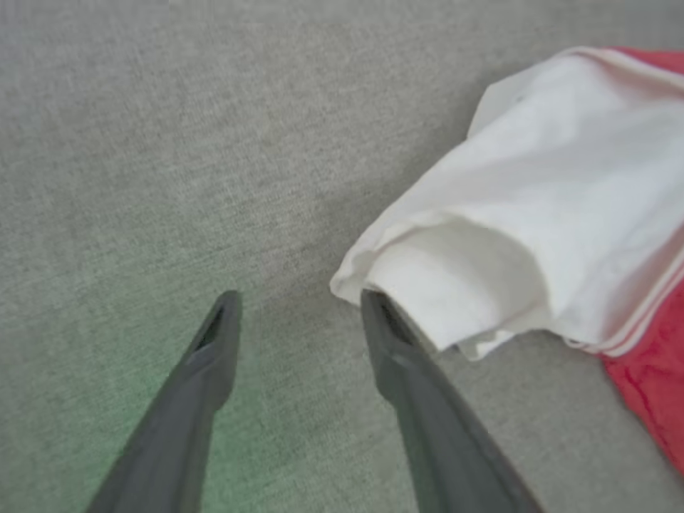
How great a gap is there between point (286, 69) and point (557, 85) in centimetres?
9.9

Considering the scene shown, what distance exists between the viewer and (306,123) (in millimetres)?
137

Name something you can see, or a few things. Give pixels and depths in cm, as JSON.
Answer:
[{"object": "sleeve", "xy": [562, 199], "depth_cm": 9.0}]

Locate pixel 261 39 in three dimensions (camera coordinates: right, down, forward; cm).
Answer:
(-3.3, -9.0, 14.4)

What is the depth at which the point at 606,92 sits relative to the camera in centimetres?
12.5

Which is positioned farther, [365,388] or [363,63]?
[363,63]

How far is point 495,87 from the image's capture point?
0.152m

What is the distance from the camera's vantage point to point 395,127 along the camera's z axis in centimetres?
14.5

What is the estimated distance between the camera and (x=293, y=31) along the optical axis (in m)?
0.148

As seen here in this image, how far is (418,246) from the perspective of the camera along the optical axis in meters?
0.096

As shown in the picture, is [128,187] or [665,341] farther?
[665,341]

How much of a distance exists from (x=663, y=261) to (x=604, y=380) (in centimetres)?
5.5

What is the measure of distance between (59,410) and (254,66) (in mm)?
142

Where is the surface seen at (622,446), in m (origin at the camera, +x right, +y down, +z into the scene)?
(0.114, 0.077, 0.144)

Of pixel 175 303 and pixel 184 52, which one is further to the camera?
pixel 184 52

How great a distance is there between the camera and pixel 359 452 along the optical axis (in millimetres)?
116

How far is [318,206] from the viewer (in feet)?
0.426

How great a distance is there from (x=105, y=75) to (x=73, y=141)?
0.098ft
